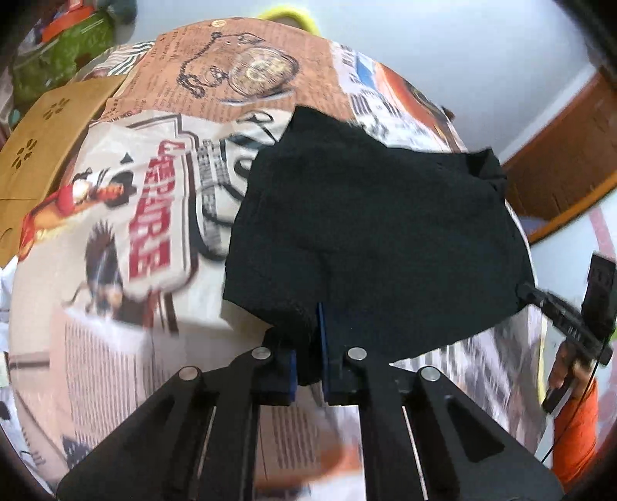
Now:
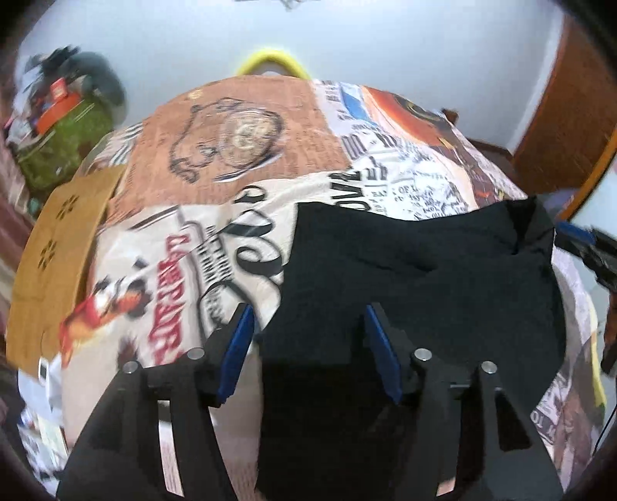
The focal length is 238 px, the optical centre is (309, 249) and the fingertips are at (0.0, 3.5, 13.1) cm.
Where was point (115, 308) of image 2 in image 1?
[94, 197]
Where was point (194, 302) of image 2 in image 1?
[186, 197]
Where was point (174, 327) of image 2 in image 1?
[160, 217]
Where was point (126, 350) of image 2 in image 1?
[100, 236]
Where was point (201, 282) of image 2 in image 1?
[195, 181]
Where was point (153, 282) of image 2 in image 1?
[140, 177]
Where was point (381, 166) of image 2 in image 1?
[383, 127]
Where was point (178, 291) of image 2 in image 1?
[167, 187]
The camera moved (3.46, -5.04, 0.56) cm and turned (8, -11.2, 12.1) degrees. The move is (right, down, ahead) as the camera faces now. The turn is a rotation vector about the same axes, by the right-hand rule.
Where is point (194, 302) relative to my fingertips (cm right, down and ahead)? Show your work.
In image 1: (186, 197)
Lens distortion: too large to triangulate
Depth by eye ≈ 20.6 cm
Right of the camera ≈ -11.1 cm
Down from the camera ≈ 5.2 cm
From the fingertips = (right, down, depth) - fingertips = (-11.1, 5.2, 20.6) - (0.0, 3.5, 13.1) = (-11.1, 1.7, 7.5) cm
Between the fingers? no
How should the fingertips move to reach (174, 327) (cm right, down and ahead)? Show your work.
In image 1: (160, 217)
Lens distortion: too large to triangulate
Depth by eye ≈ 18.1 cm
Right of the camera ≈ -12.2 cm
Down from the camera ≈ 7.1 cm
From the fingertips = (right, down, depth) - fingertips = (-12.2, 7.1, 18.1) - (0.0, 3.5, 13.1) = (-12.2, 3.6, 5.0) cm
Between the fingers? no
